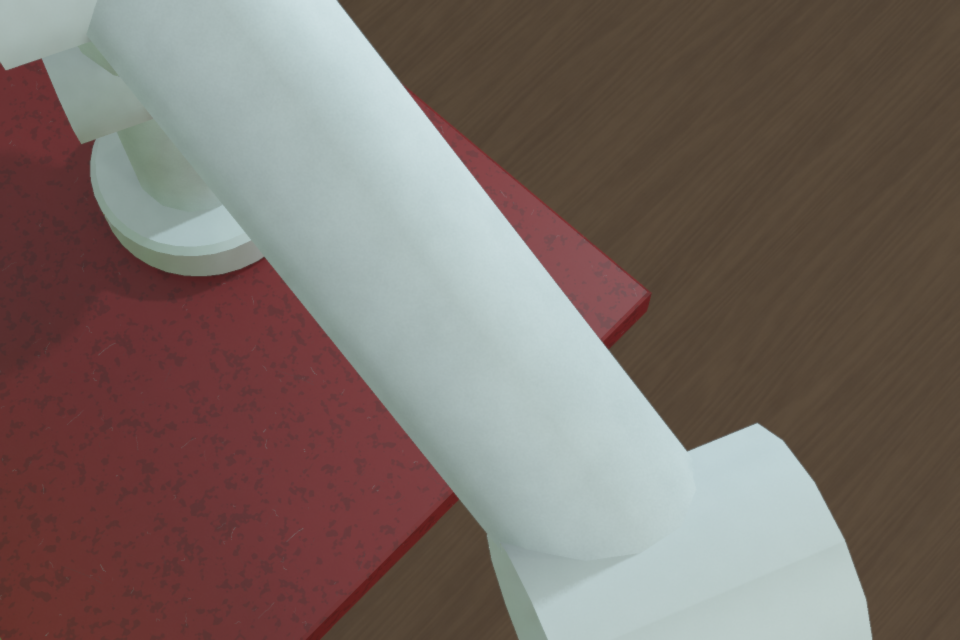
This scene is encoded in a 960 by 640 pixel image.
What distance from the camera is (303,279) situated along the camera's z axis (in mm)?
479

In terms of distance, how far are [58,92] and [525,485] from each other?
12.97 inches

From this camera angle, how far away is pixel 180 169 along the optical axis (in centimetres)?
79.0

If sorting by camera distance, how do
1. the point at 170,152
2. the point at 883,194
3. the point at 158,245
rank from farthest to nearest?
the point at 883,194 > the point at 158,245 > the point at 170,152

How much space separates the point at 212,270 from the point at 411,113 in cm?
38.9

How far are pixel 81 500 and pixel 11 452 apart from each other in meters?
0.05

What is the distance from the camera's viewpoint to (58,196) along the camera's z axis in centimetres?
87.8

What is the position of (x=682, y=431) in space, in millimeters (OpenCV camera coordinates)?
(245, 135, 1785)

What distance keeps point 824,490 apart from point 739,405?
142mm

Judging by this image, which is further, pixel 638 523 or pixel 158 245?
pixel 158 245

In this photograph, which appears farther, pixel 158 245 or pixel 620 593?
pixel 158 245

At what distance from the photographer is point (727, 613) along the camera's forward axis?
47.5 centimetres

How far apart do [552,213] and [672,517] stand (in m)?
0.41

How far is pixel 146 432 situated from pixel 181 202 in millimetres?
130

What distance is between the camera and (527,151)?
6.351ft

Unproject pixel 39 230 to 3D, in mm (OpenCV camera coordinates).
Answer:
(-259, -53, 869)

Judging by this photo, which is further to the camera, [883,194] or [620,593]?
[883,194]

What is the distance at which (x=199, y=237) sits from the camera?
2.716 feet

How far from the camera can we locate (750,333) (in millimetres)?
1835

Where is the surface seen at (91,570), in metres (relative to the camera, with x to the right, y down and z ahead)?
(-0.208, 0.134, 0.790)

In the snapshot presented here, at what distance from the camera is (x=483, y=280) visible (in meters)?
0.47

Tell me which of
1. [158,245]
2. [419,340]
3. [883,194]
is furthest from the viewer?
[883,194]

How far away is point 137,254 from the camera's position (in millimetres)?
851
